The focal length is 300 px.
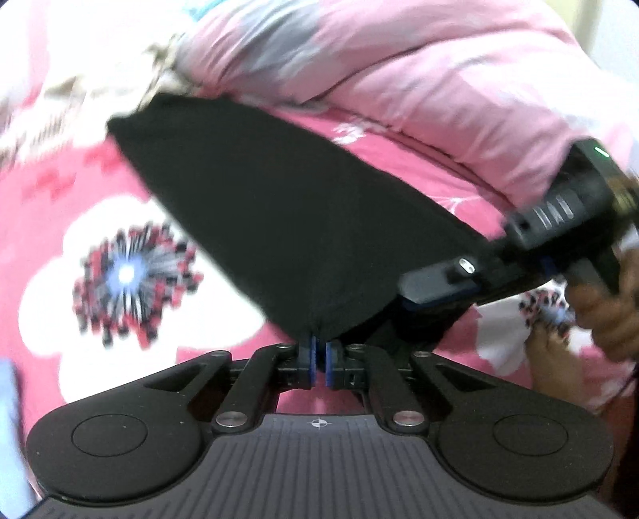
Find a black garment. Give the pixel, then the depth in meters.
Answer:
(288, 224), 0.260 meters

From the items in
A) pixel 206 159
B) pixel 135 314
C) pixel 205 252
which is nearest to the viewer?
pixel 135 314

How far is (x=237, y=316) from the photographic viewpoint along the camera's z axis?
0.678 feet

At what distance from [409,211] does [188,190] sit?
0.23 metres

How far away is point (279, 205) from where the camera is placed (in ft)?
0.90

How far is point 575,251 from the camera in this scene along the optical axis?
129 millimetres

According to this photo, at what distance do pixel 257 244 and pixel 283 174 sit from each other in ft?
0.32

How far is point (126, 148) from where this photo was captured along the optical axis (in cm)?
33.6

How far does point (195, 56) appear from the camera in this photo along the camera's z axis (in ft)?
1.46

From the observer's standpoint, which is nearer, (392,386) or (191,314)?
(392,386)

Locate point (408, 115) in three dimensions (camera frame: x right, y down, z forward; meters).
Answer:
(0.119, -0.196, 0.355)

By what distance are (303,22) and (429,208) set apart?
32.3cm

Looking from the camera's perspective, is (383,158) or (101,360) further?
(383,158)

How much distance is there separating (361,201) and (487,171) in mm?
189

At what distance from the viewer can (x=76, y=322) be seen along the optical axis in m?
0.18

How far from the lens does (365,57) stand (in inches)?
13.69

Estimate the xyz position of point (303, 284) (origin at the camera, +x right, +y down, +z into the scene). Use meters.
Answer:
(-0.012, 0.018, 0.224)

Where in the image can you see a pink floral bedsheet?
(52, 240)

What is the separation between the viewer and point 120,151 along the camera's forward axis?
34.0cm
